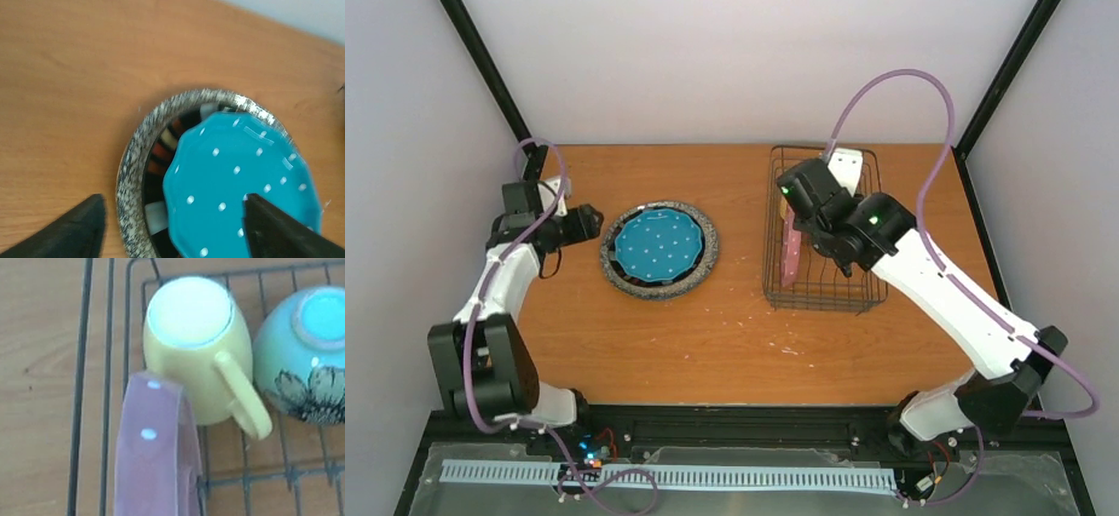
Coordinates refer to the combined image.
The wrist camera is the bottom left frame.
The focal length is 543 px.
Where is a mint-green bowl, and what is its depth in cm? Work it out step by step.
Position in the image: (327, 354)
Opposite edges: (327, 286), (327, 424)
Apparent size = 424 - 286 = 138 px
Physical size ~ 10.4 cm
Depth = focal length * physical size / apparent size = 543 * 10.4 / 138 = 40.9 cm
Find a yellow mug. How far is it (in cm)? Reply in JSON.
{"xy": [192, 344], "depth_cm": 34.6}
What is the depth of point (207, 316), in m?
0.353
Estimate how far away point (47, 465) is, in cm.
43.5
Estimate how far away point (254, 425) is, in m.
0.381
